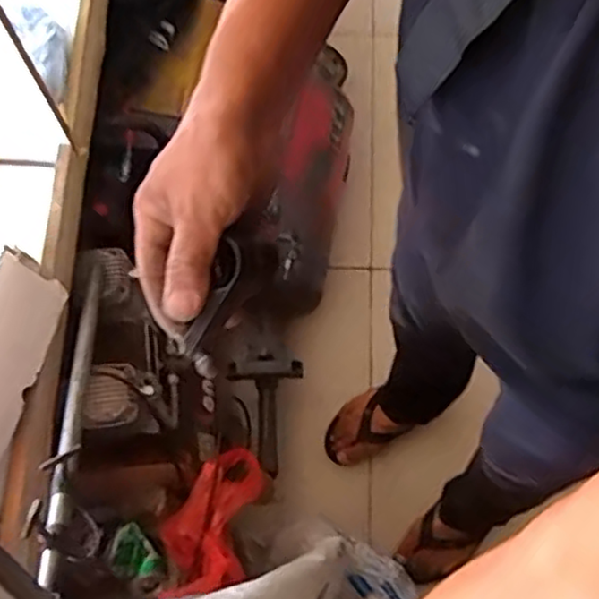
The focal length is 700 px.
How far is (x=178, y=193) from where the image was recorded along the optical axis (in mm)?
434

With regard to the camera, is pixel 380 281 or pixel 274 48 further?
pixel 380 281

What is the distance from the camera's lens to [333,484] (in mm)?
1366

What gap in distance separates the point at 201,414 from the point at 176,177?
797 mm

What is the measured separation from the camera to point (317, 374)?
141.6 cm

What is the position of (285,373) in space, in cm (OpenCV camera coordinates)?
(-2.6, 13.4, 125.0)

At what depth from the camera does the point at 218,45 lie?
442mm

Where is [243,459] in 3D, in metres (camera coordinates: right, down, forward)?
(-0.083, 0.241, 1.032)

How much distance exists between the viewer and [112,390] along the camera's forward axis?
0.911 meters

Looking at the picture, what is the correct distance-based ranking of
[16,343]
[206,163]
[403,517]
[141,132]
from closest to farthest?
[206,163]
[16,343]
[141,132]
[403,517]

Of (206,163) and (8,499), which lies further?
(8,499)

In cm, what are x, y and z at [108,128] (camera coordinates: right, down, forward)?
(-30.4, -27.1, 114.1)

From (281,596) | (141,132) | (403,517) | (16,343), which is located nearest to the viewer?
(281,596)

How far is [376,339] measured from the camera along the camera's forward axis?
57.08 inches

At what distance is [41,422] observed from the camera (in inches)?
32.02

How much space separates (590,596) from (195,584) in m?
0.656

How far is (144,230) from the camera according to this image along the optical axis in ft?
1.529

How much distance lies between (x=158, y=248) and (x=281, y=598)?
437 mm

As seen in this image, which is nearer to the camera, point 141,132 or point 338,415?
point 141,132

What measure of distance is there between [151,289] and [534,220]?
0.259 m

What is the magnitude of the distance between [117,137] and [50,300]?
1.334 feet

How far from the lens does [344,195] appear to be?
1.450 m

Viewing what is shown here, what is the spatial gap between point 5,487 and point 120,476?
0.219m
